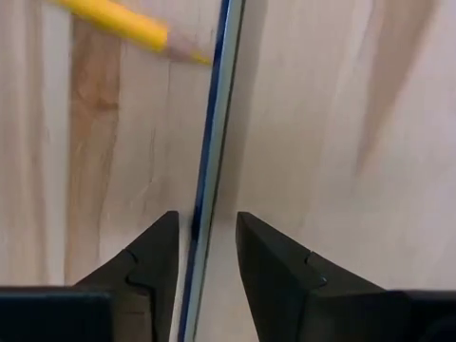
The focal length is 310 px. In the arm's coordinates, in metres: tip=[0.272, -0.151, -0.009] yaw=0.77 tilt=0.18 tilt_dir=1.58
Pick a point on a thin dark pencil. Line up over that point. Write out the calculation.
Thin dark pencil: at (208, 142)
Spot straight below the gripper: (208, 218)
Offset right in the picture: about -0.001 m
Offset up in the picture: about 0.029 m
Picture right, in the arm's axes = (cos(yaw), sin(yaw)) = (cos(0.77), sin(0.77)) = (0.718, 0.696)
Picture up, in the arm's axes = (-sin(yaw), cos(yaw)) = (-0.696, 0.718)
Move = offset right * picture right + offset up * picture up = -0.001 * (0.718, 0.696) + 0.029 * (-0.696, 0.718) = (-0.021, 0.020) m
New position = tip + move = (0.272, -0.151) + (-0.021, 0.020) = (0.251, -0.131) m
Distance to move = sqrt((-0.021)^2 + 0.020^2) = 0.029 m
Lined up to begin with (within 0.02 m)? 0.029 >= 0.02, so no
